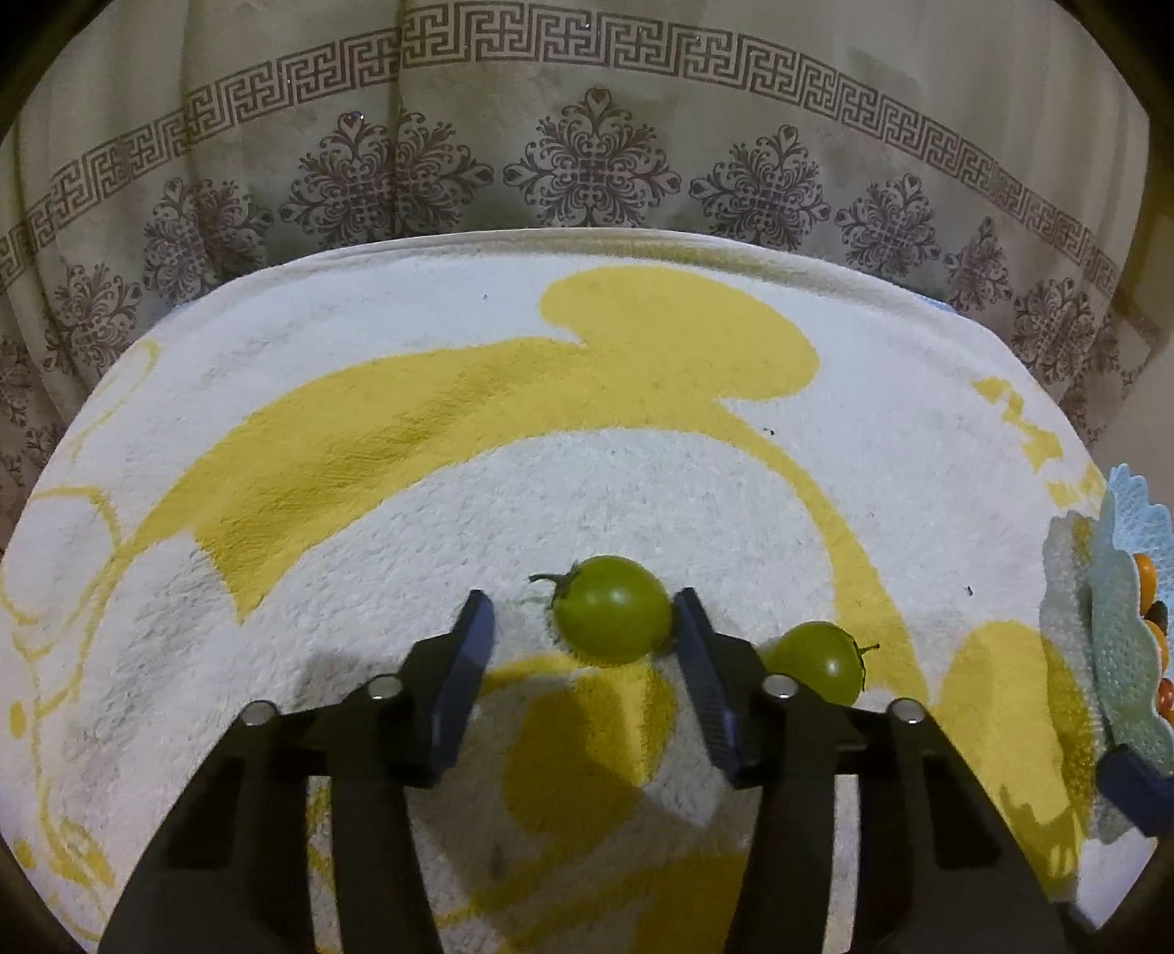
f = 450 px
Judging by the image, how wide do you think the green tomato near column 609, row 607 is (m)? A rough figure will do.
0.03

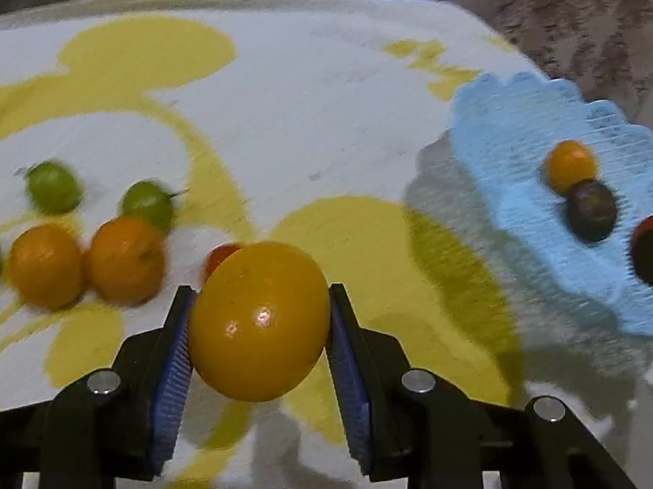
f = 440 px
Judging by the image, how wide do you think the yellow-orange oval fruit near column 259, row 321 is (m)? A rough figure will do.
0.03

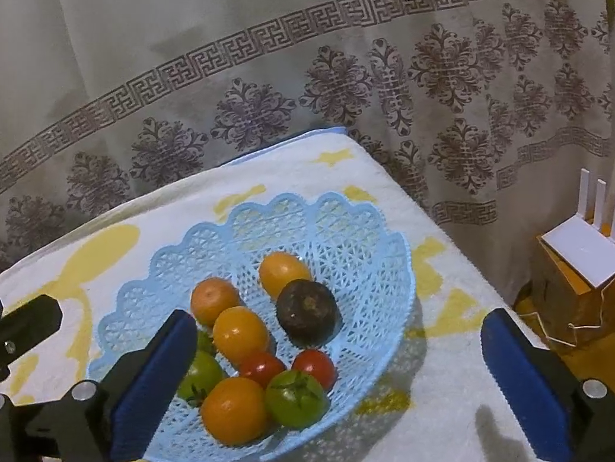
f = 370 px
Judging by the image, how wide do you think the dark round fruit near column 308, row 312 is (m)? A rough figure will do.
0.04

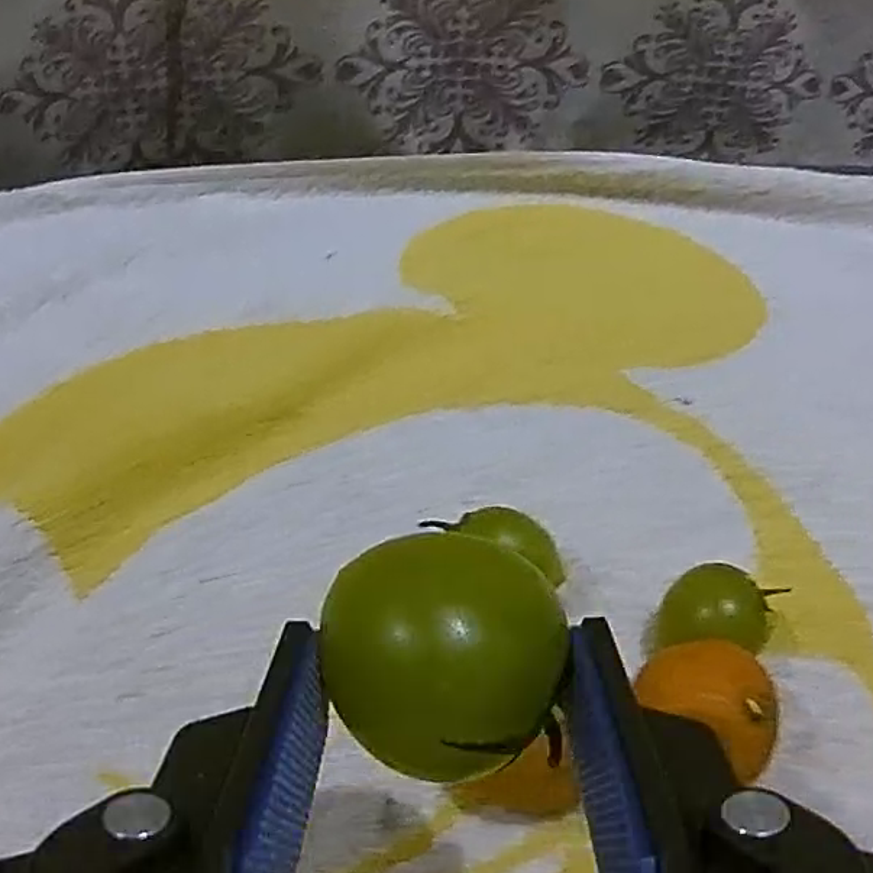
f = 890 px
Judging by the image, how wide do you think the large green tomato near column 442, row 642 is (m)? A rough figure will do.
0.03

